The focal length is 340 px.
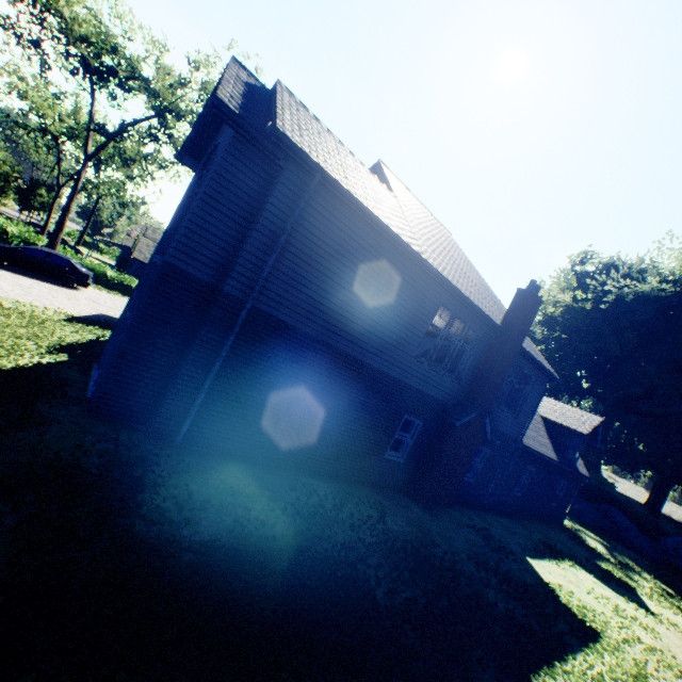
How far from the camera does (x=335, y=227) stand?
331 inches

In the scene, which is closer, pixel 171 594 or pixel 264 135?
pixel 171 594

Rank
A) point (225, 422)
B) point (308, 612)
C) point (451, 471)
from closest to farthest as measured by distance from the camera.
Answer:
point (308, 612), point (225, 422), point (451, 471)

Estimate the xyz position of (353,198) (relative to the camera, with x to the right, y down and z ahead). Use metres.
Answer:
(0.29, -3.34, 8.00)

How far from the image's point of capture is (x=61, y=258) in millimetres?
18969

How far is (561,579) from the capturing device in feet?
38.6

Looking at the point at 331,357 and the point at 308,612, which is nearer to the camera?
the point at 308,612

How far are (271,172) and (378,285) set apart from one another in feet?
12.9

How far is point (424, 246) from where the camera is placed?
10.8m

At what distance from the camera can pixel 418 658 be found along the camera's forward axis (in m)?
5.21

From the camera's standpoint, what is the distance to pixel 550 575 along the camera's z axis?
11.5m

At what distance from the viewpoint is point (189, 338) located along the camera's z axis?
777 centimetres

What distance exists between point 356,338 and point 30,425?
23.1 feet

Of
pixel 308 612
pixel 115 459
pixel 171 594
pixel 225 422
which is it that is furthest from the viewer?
pixel 225 422

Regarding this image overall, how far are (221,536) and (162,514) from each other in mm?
1034

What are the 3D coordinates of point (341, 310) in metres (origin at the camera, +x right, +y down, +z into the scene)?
(0.01, -0.81, 9.10)

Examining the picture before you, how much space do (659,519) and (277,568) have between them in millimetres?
39675

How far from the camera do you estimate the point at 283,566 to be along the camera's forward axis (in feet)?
19.1

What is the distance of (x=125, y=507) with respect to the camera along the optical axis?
518 centimetres

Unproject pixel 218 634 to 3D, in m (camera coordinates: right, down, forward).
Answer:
(-1.49, 3.58, 4.16)

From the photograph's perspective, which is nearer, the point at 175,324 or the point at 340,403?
the point at 175,324

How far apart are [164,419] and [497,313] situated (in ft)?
40.3

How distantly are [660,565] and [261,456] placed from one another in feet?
109
